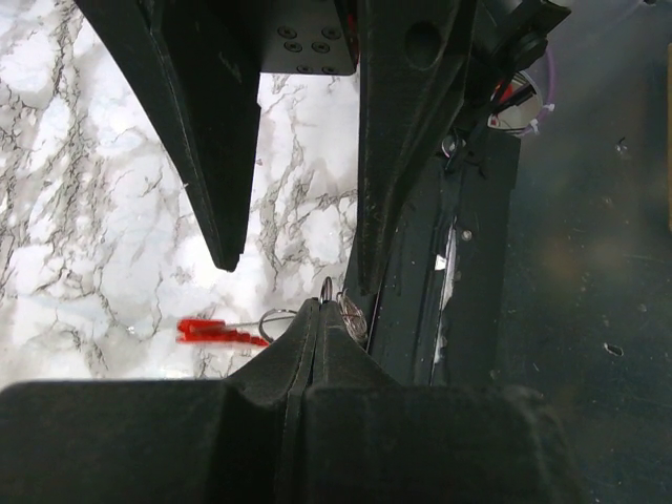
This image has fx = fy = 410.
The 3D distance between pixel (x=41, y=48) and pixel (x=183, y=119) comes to 39.1 cm.
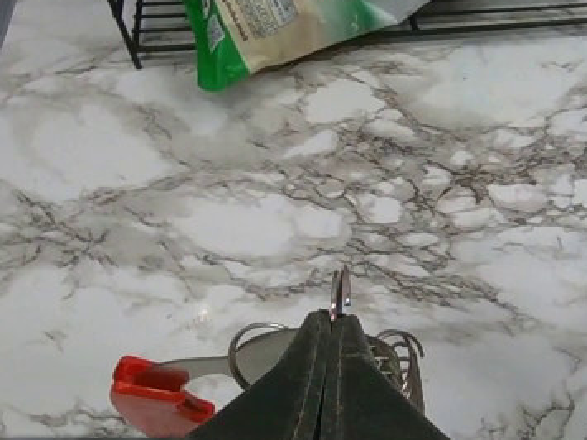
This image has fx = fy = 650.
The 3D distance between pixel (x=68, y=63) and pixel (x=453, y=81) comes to 29.6 cm.
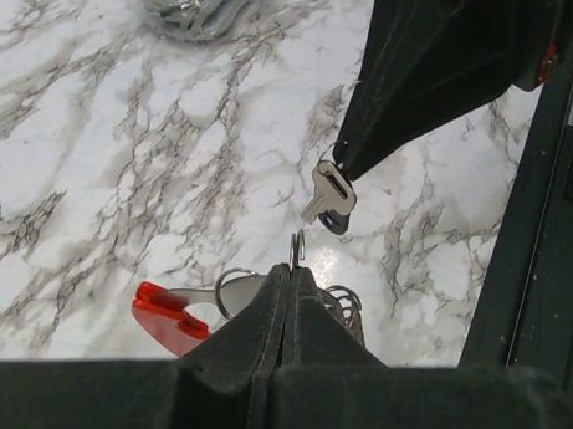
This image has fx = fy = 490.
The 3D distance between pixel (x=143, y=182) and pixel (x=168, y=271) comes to 10.1 cm.
